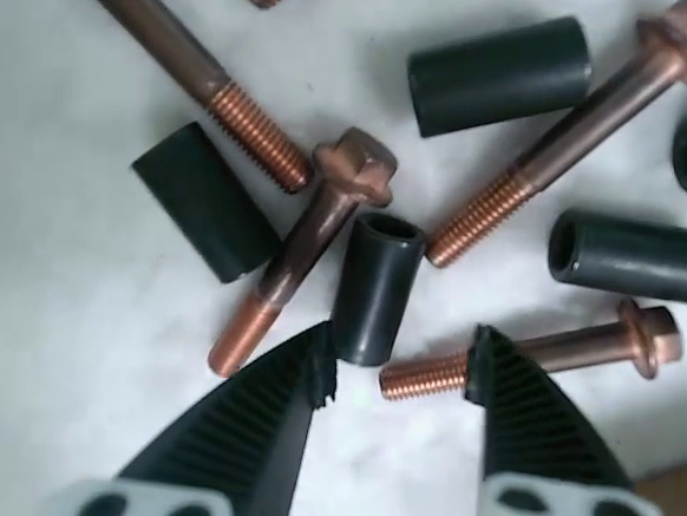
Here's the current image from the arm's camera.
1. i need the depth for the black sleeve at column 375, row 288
127mm.
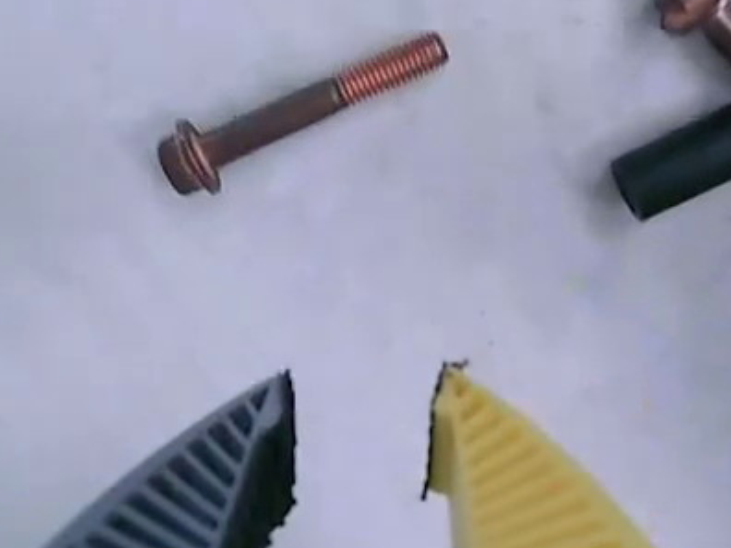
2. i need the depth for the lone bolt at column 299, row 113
216mm.
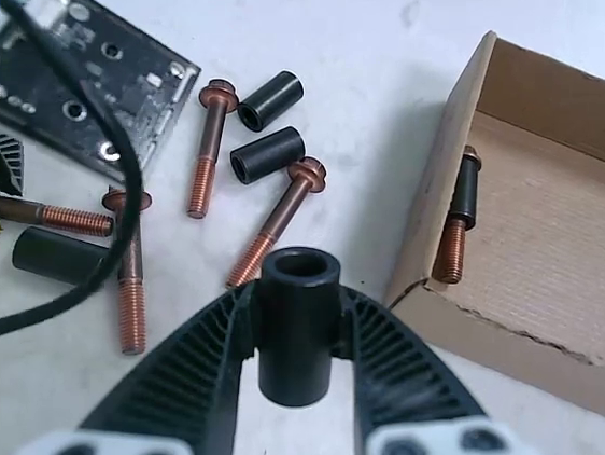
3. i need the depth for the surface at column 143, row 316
204mm.
